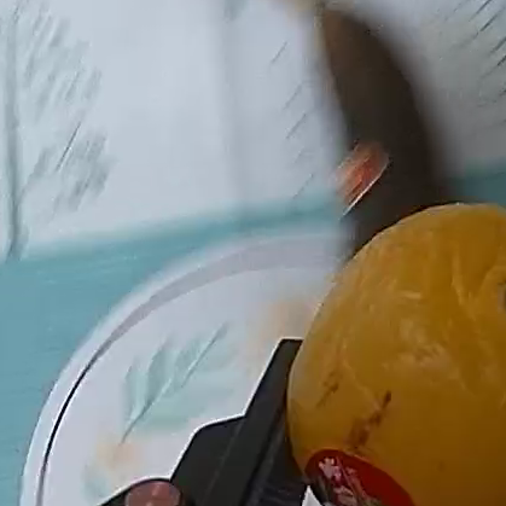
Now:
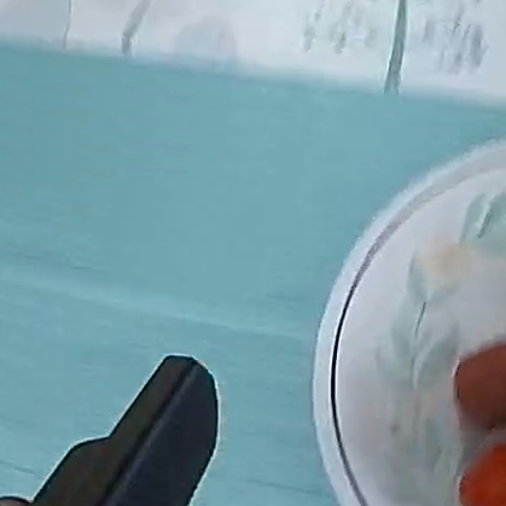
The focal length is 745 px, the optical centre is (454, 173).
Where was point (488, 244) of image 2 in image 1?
[156, 421]
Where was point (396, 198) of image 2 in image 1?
[50, 394]
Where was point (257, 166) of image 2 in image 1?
out of view
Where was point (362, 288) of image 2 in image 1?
out of view
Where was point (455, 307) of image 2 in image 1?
out of view
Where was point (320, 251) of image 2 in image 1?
out of view
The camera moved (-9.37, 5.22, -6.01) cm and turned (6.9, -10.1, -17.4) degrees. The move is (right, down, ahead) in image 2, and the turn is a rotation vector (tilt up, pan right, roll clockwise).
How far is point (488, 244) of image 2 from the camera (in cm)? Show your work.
Same point in image 1: (156, 421)
Lens distortion: too large to triangulate
Depth by eye: about 28.2 cm
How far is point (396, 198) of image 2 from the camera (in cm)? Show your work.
Same point in image 1: (50, 394)
Lens distortion: too large to triangulate
Depth by eye: about 28.7 cm
